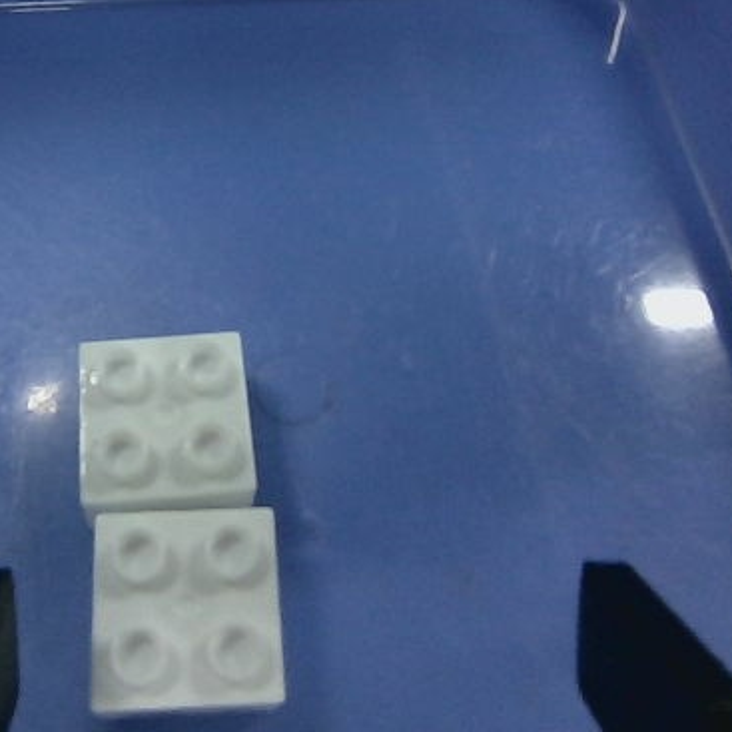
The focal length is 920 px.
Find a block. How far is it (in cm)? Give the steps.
Location: (186, 611)
Edge pixels: (95, 615), (278, 607)
Size in the image = √((278 − 95)² + (615 − 607)²) = 183 px
Actual size ≈ 3.3 cm
Depth = focal length × actual size ÷ size in the image = 920 × 3.3 ÷ 183 = 16.6 cm
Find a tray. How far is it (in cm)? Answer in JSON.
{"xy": [483, 128], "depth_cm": 25.5}
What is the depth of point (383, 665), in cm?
18.8
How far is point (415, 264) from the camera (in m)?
0.234
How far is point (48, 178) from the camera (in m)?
0.242
